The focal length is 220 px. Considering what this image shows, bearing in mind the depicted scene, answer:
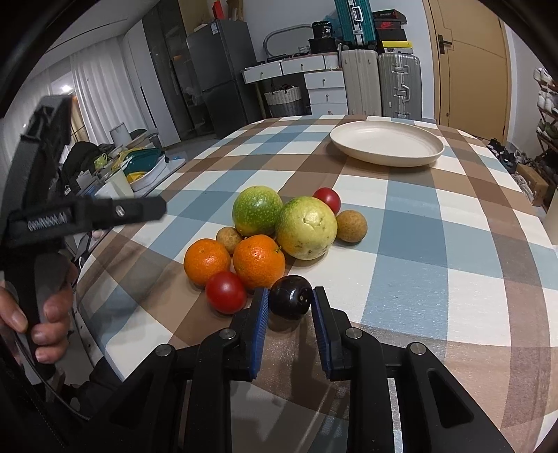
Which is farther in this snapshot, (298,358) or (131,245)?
(131,245)

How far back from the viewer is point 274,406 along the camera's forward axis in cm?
9.9

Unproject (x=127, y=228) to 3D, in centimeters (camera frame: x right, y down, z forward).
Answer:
(-28.3, -2.3, 29.6)

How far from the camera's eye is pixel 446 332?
106 millimetres

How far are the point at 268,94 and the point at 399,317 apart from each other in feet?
7.018

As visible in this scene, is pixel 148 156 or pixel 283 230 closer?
pixel 283 230

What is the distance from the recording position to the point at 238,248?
5.84 inches

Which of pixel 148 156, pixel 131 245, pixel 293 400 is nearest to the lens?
pixel 293 400

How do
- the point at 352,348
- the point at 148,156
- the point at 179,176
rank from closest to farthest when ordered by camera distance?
the point at 352,348, the point at 179,176, the point at 148,156

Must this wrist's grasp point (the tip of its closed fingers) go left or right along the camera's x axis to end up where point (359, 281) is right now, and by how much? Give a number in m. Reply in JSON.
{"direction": "right", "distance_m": 0.051}

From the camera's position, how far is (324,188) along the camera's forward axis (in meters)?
0.201

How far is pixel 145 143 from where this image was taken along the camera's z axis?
108.5 centimetres

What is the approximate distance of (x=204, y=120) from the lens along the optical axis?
2.255 metres

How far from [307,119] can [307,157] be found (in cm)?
28.7

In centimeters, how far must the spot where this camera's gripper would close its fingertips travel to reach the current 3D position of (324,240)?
4.9

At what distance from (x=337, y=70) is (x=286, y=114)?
2.176ft

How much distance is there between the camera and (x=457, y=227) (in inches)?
6.49

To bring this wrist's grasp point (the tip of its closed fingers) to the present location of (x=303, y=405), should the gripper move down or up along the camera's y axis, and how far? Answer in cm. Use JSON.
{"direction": "down", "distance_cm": 5.9}

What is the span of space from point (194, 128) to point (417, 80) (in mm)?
2628

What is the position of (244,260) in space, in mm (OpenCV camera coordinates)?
(-30, 13, 142)

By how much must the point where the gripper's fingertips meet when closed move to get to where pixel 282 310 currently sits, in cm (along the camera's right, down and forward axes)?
(-0.5, 0.1, -1.8)

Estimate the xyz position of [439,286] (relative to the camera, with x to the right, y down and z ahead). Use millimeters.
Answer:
(115, 34, 131)

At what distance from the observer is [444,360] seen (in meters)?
0.093

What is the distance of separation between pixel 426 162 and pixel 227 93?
7.330 feet

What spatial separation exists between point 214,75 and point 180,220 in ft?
7.377

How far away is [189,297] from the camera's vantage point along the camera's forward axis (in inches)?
6.70

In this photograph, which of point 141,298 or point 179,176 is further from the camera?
point 179,176
